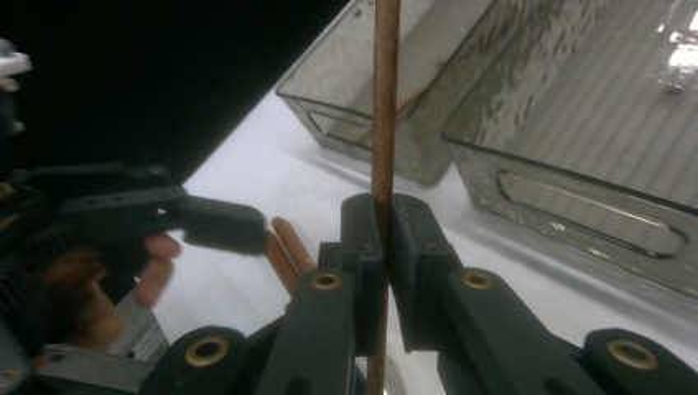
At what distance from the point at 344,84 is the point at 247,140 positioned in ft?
0.480

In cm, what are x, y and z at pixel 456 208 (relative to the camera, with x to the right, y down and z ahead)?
(7.9, 0.8, 26.2)

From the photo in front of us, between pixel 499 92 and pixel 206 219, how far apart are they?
195 millimetres

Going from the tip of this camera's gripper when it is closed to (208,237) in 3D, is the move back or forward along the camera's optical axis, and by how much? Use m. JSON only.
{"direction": "forward", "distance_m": 0.052}

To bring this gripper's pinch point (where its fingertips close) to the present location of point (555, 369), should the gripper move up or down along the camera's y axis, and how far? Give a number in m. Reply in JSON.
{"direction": "down", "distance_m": 0.016}

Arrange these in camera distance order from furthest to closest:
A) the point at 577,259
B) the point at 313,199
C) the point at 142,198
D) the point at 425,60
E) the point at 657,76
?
the point at 425,60
the point at 313,199
the point at 657,76
the point at 577,259
the point at 142,198

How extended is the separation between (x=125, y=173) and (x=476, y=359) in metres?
0.170

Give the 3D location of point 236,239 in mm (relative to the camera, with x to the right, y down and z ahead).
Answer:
(-52, 19, 165)

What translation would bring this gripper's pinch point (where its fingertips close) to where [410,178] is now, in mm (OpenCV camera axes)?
(41, -22, 176)

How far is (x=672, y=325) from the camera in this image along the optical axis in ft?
0.566

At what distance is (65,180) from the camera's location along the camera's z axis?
0.155 metres

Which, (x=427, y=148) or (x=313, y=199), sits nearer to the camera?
(x=427, y=148)

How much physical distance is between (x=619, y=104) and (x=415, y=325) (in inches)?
10.09

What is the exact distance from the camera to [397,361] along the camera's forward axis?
0.221 meters

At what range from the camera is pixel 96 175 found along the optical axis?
0.160 meters

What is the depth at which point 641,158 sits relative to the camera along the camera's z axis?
220 millimetres

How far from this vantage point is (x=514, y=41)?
0.222m

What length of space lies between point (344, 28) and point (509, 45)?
186mm

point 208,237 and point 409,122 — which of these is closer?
point 208,237

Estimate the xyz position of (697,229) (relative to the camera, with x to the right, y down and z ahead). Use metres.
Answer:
(0.131, 0.012, 0.133)

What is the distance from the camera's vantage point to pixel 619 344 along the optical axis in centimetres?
5.5

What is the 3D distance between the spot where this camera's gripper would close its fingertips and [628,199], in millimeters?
110

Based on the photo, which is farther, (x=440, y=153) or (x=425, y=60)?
(x=425, y=60)

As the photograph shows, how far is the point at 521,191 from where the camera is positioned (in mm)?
219

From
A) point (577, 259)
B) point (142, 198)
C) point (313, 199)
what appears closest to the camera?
point (142, 198)

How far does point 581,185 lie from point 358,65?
280mm

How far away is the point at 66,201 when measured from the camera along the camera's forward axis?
15.1cm
